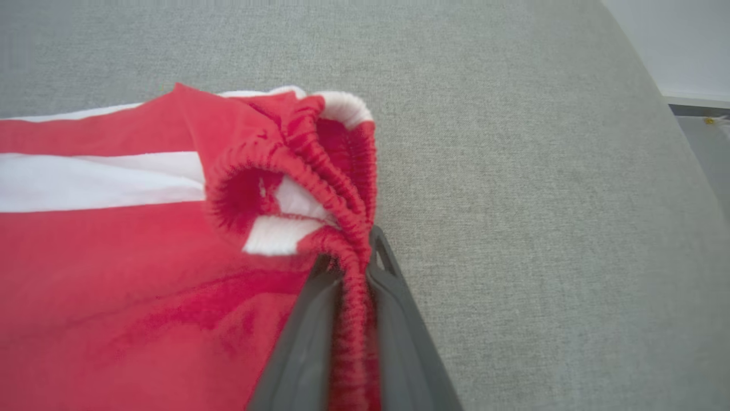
the spot at pixel (171, 390) depth from viewpoint = 11 centimeters
the spot at pixel (215, 57) or the spot at pixel (625, 290) in front = the spot at pixel (625, 290)
the spot at pixel (575, 98) vs the spot at pixel (467, 193) closest = the spot at pixel (467, 193)
straight-line distance the spot at pixel (539, 218) to the spot at pixel (215, 57) = 23 centimeters
the spot at pixel (539, 218) distance from lens = 16 centimeters
